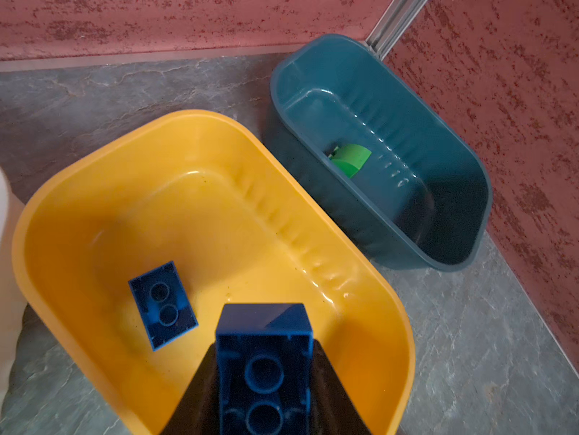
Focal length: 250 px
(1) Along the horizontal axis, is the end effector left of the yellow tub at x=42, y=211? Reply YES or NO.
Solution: NO
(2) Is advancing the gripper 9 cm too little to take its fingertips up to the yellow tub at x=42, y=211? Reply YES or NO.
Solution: NO
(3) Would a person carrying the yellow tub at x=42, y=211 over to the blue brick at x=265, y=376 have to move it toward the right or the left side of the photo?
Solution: Right
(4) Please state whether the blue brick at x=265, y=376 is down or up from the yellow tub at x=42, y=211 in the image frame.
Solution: Down
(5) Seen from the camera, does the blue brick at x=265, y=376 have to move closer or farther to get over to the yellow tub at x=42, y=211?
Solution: Farther
